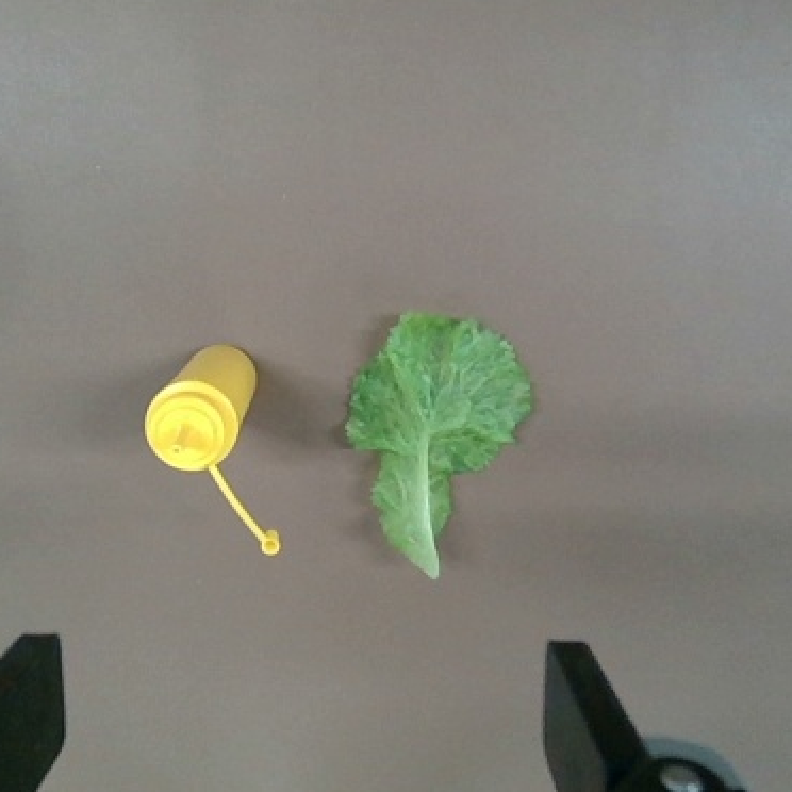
What's the vertical misalignment between the gripper heading and the yellow squeeze bottle, seen in the wrist cam?
Up: 3 mm

The yellow squeeze bottle sideways from the fingers: how far?
Left: 71 mm

Left of the end effector or right of it, where's the green lettuce leaf?
Right

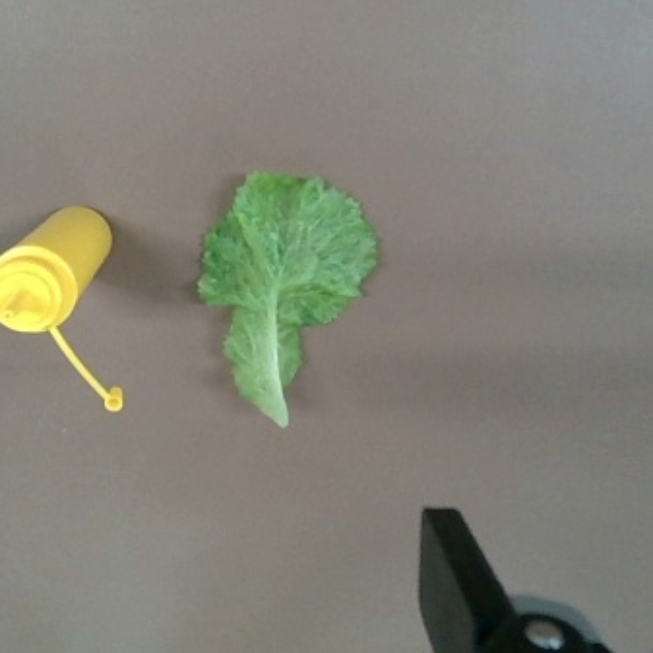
What's the vertical misalignment between the gripper heading and the yellow squeeze bottle, seen in the wrist cam?
Up: 20 mm

The green lettuce leaf sideways from the fingers: how far?
Right: 35 mm

Left of the end effector or right of it, where's the yellow squeeze bottle?
Left

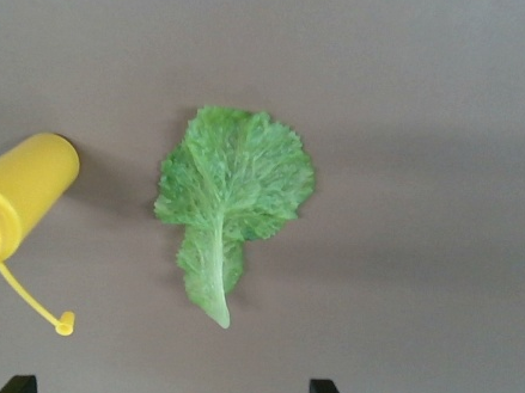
What's the vertical misalignment between the gripper heading and the leaf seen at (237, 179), seen in the wrist cam?
Up: 68 mm

The leaf sideways from the fingers: how far?
Right: 35 mm

